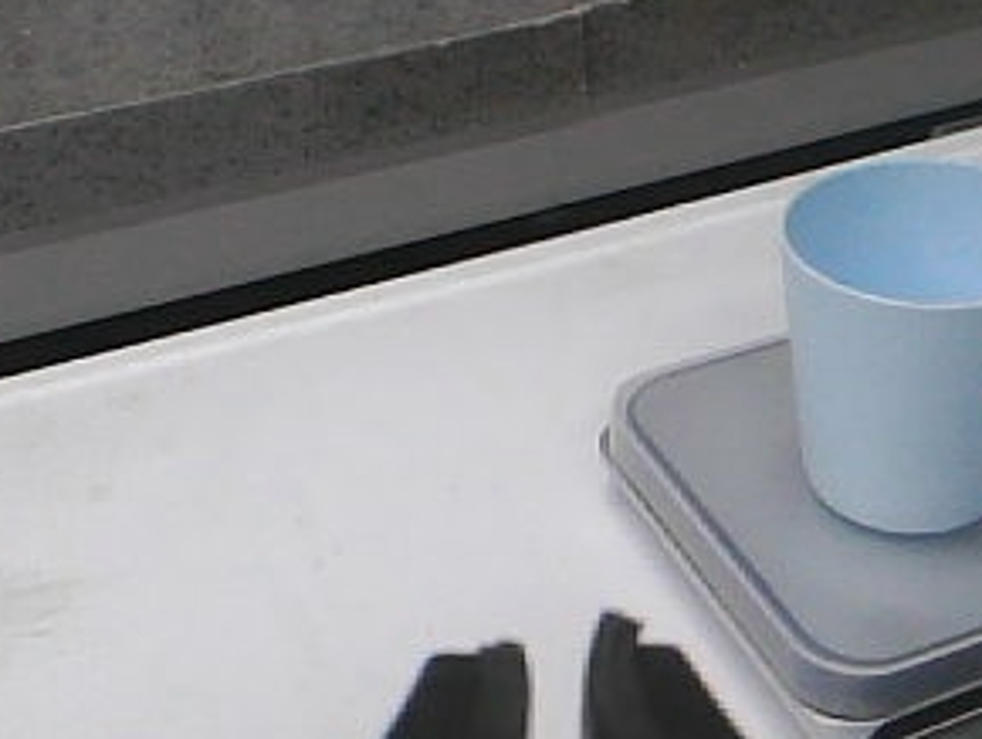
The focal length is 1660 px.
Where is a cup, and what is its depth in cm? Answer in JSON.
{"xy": [926, 344], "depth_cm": 40.4}
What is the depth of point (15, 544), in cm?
53.1
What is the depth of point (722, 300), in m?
0.629
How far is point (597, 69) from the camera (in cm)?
63.9
